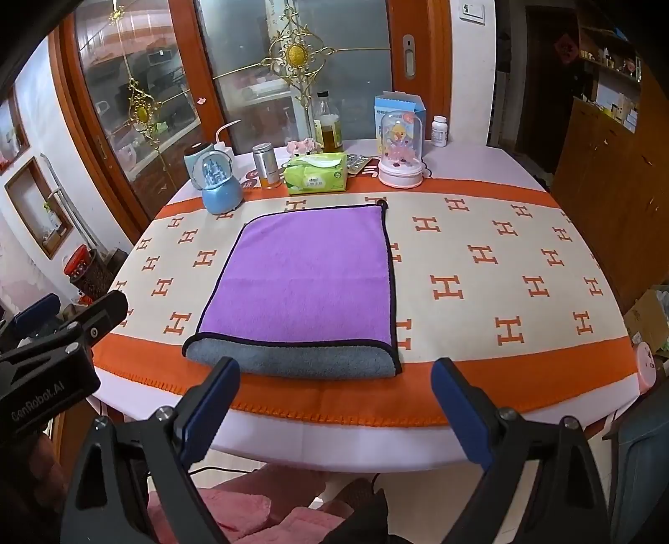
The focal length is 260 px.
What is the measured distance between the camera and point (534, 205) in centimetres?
47.4

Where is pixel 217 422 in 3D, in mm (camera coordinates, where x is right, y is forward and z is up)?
(-49, 88, -56)

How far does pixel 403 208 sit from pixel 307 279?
0.834ft

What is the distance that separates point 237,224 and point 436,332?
1.477 ft

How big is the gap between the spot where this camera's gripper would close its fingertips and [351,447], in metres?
0.183

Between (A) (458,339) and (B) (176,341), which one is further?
(B) (176,341)

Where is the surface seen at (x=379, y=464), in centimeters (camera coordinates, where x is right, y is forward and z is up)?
(4.8, 22.9, -19.4)

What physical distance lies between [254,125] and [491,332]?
3.151ft

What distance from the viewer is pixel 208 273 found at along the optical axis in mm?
438

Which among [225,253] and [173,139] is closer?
[225,253]

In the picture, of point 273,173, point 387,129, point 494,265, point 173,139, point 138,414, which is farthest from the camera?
point 173,139

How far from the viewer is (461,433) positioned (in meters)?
0.081

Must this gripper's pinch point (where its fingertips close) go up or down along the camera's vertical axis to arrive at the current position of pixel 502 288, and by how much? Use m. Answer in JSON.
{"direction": "up", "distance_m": 0.035}

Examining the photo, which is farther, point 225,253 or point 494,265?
point 225,253

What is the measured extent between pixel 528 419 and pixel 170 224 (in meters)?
0.851

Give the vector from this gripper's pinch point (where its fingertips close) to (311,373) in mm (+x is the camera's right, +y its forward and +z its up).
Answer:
(-30, 165, -66)

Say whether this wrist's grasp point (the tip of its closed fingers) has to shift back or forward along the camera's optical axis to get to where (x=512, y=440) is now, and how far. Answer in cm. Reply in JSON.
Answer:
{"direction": "back", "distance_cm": 7.3}

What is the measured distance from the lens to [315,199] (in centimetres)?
54.0

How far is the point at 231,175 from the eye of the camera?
522 mm

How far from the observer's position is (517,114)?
2.041m

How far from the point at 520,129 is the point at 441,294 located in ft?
11.531

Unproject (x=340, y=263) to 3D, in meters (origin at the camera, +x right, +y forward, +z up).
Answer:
(0.008, 0.406, 0.038)

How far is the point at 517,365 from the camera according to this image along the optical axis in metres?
0.270

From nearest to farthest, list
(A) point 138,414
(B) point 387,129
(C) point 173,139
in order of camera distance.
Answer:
1. (A) point 138,414
2. (B) point 387,129
3. (C) point 173,139

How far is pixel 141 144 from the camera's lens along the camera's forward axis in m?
1.027

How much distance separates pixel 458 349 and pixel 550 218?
18.32 inches

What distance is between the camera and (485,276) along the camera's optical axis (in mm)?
365
